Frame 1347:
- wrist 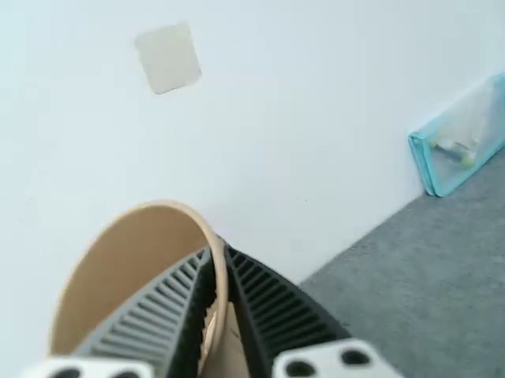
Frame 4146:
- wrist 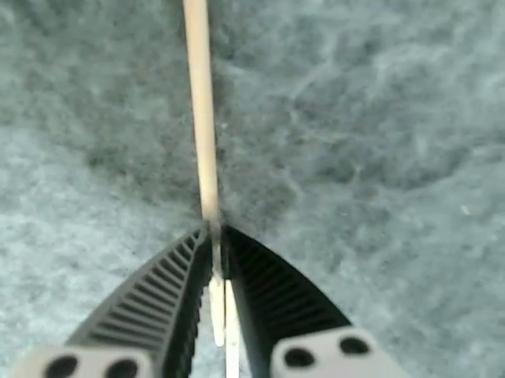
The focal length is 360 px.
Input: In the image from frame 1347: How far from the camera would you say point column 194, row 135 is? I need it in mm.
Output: Roughly 389 mm
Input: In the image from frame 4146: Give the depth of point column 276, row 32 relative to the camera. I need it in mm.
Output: Roughly 93 mm
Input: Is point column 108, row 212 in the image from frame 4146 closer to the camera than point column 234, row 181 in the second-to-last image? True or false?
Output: True
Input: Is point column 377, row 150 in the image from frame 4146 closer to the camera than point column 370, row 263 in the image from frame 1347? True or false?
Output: True
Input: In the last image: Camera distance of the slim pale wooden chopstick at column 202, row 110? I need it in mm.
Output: Roughly 105 mm
